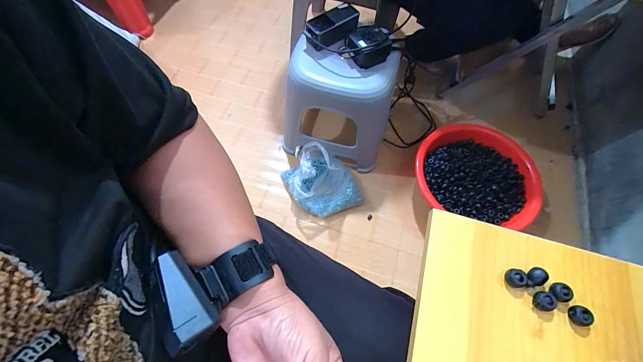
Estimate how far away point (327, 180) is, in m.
0.713
